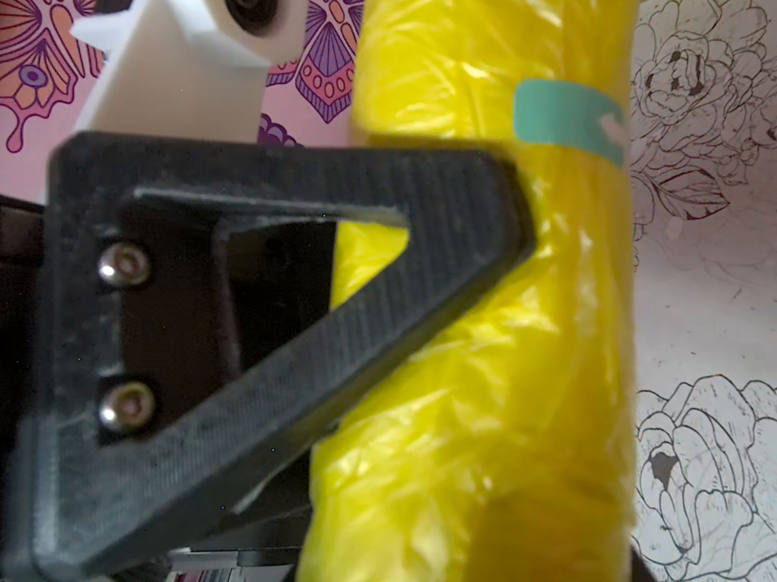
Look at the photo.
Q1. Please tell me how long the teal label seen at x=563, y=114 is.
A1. 1.9 cm

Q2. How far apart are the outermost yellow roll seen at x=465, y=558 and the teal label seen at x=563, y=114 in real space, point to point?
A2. 5.7 cm

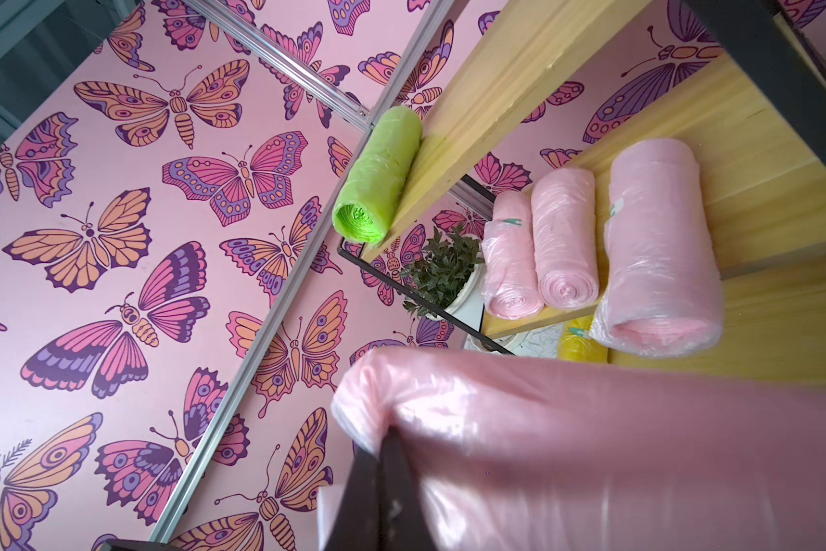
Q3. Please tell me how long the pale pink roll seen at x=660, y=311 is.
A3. 14.5 cm

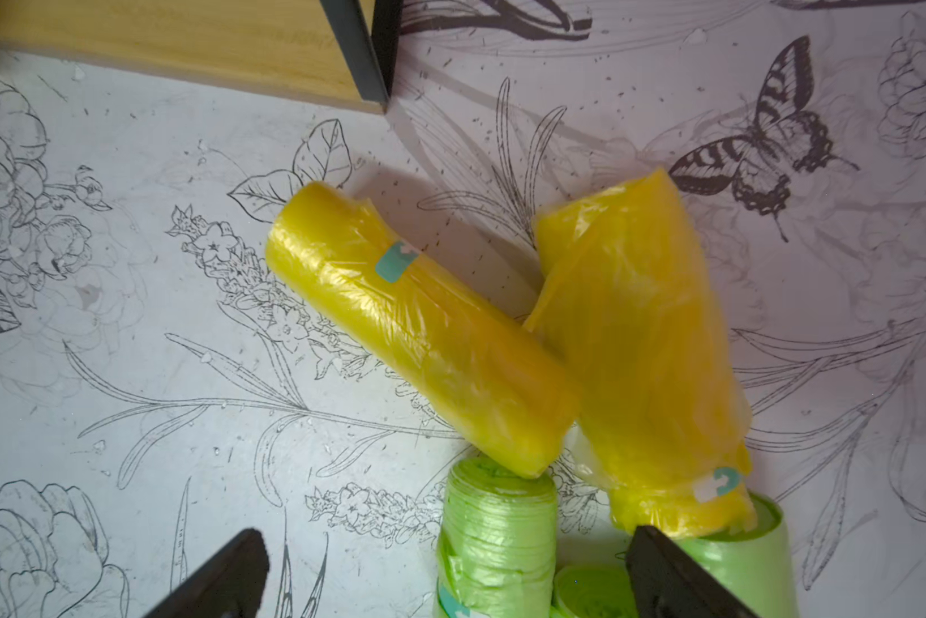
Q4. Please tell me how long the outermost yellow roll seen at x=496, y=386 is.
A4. 13.7 cm

